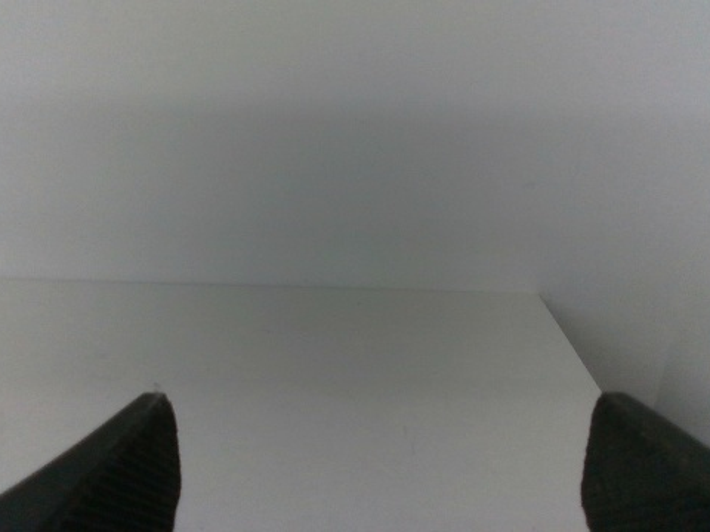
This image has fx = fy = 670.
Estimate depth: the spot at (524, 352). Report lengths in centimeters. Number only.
57
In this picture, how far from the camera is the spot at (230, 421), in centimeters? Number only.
46
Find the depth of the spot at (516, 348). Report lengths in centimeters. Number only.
58
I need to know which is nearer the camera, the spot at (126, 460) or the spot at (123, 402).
spot at (126, 460)
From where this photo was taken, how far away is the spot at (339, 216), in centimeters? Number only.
65
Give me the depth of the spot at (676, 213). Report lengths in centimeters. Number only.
65
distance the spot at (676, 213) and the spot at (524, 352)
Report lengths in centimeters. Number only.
22
